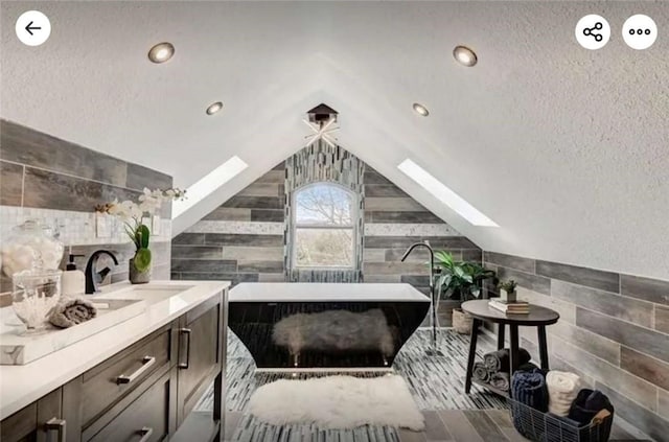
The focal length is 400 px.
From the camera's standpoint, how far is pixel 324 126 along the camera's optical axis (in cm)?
374

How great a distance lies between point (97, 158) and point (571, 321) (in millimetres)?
3840

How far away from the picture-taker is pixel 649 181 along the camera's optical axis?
6.34ft

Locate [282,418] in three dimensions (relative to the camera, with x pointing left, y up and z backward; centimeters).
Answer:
(37, -142, -285)

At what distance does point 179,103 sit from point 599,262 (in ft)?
10.6

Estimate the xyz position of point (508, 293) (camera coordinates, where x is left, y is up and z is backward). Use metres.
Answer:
(-1.39, -0.58, -3.17)

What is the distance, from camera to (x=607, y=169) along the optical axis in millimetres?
2074

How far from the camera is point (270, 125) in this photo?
12.8 ft

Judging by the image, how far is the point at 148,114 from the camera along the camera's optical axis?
93.3 inches

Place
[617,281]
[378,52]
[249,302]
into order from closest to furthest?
[378,52], [617,281], [249,302]

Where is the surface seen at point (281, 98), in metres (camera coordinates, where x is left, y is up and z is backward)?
(0.45, 1.04, -3.37)

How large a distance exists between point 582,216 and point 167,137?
2.89m

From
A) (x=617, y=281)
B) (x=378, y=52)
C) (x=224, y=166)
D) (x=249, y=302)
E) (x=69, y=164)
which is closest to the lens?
(x=69, y=164)

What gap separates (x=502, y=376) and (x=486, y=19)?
2.61 meters

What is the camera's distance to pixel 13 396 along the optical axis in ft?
2.94

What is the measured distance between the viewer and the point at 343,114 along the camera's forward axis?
405 centimetres

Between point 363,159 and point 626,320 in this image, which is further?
point 363,159

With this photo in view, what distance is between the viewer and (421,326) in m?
5.33

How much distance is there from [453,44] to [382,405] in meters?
2.54

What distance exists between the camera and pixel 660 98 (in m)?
1.53

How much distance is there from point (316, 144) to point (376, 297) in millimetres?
2352

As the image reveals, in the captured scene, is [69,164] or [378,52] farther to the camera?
[378,52]

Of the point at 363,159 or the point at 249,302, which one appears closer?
the point at 249,302
